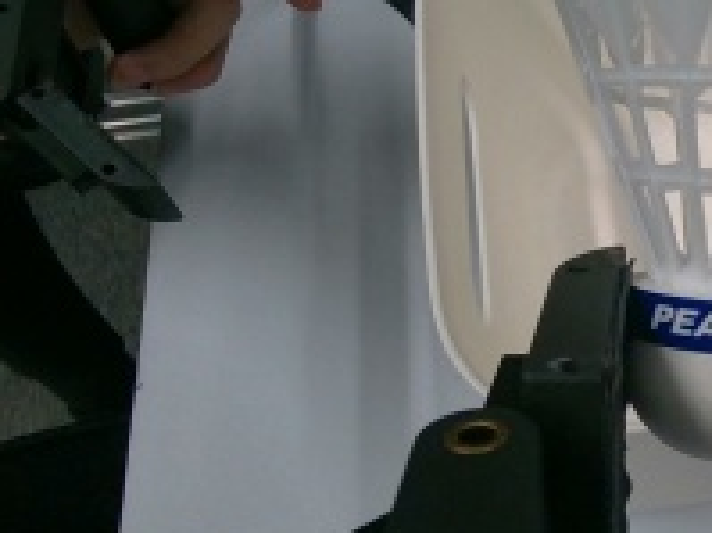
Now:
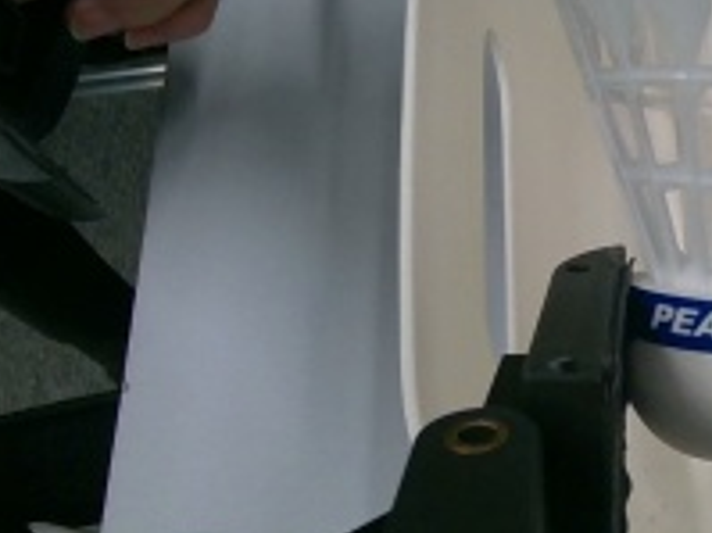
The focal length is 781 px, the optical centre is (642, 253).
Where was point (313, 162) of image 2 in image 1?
[298, 194]
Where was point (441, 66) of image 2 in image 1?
[435, 108]
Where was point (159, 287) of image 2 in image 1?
[167, 303]
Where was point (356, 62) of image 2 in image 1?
[332, 109]
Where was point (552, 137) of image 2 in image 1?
[507, 163]
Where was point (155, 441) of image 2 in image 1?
[171, 432]
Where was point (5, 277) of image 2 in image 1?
[1, 310]
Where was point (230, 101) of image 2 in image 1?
[223, 145]
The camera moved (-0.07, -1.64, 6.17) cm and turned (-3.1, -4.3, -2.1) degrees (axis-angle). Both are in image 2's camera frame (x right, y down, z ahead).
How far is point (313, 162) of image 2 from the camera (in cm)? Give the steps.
Match in image 1: (298, 194)
Lens distortion: small
Corrected for the turn = (298, 194) rotated by (3.1, 4.3, 2.1) degrees = (367, 142)
Shift in x = 367 - 313 = 54 px
Pixels from centre = 367 - 642 = -275 px
Depth = (focal length · move right - pixels from centre · move ahead) / shift = (781 · (-0.07) - (-275) · 6.17) / 54 = (-54.67 - (-1696.75)) / 54 = 1642.08 / 54 = 30.4 cm
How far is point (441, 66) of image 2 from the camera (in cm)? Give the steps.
Match in image 1: (435, 108)
Lens distortion: small
Corrected for the turn = (435, 108) rotated by (3.1, 4.3, 2.1) degrees = (501, 60)
Shift in x = 501 - 441 = 60 px
Pixels from centre = 501 - 642 = -141 px
Depth = (focal length · move right - pixels from centre · move ahead) / shift = (781 · (-0.07) - (-141) · 6.17) / 60 = (-54.67 - (-869.97)) / 60 = 815.3 / 60 = 13.6 cm
